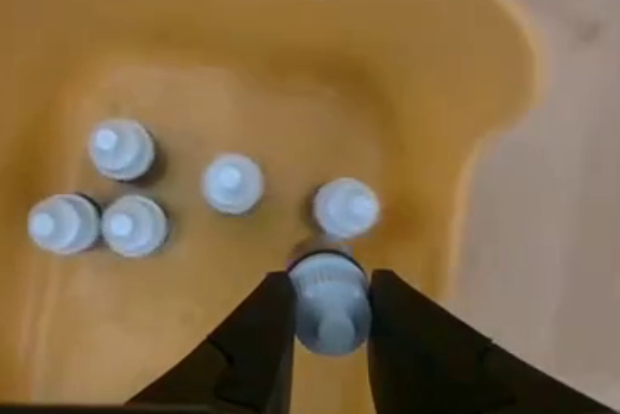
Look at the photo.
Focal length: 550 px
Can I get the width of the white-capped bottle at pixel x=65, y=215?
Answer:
18 mm.
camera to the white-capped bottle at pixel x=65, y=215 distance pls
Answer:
145 mm.
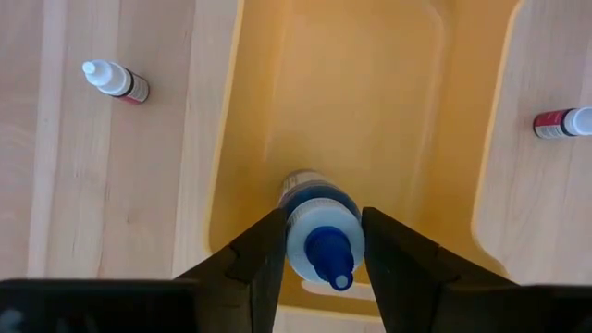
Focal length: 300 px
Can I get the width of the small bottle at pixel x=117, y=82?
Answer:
17 mm.
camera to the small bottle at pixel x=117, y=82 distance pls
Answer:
160 mm.
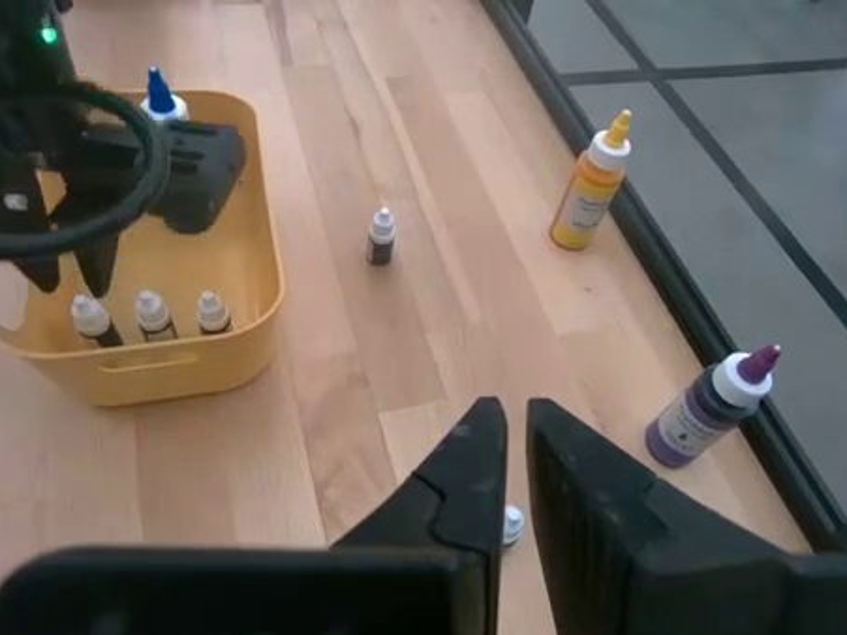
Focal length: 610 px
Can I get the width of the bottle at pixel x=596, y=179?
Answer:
34 mm.
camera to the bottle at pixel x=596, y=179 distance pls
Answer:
438 mm.
